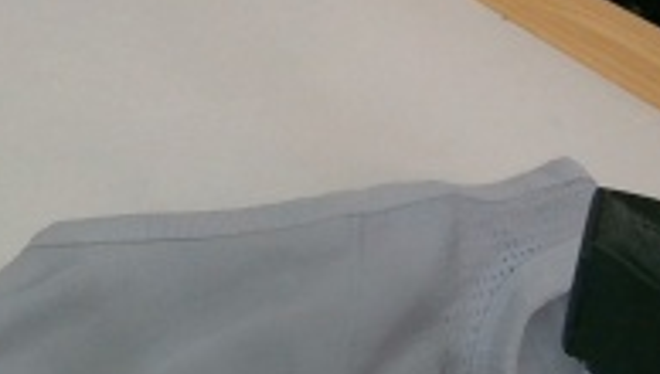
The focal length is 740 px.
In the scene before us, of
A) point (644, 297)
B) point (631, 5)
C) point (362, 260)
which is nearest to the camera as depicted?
point (644, 297)

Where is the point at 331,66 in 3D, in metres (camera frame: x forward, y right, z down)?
(0.362, -0.001, -0.058)

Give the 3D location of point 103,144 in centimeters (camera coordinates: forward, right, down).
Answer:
(30.2, -9.5, -1.8)

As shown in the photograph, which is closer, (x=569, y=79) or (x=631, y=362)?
(x=631, y=362)

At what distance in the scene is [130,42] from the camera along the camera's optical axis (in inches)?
14.09

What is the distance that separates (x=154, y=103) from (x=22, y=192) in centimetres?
7.6

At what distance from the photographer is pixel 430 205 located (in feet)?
0.78

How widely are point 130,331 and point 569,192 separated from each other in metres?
0.16

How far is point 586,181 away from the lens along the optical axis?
28.4cm

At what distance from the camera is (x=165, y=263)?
20.6 centimetres

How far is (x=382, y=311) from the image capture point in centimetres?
20.5

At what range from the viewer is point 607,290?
0.09 metres

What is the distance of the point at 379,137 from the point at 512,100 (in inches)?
2.76

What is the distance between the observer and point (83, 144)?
0.984ft

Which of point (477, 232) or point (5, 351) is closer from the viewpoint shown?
point (5, 351)

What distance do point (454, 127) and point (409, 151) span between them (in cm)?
2.7

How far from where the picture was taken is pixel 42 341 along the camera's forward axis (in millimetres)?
190

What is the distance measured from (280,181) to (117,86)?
0.09m

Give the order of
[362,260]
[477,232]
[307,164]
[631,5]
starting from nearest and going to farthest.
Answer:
[362,260]
[477,232]
[307,164]
[631,5]

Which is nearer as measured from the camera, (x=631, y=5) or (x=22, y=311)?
(x=22, y=311)

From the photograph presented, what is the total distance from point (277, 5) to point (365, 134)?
11.0 centimetres

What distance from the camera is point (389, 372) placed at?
7.76 inches

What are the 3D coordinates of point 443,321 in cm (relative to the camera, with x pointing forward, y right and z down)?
(21.6, 3.0, 3.7)
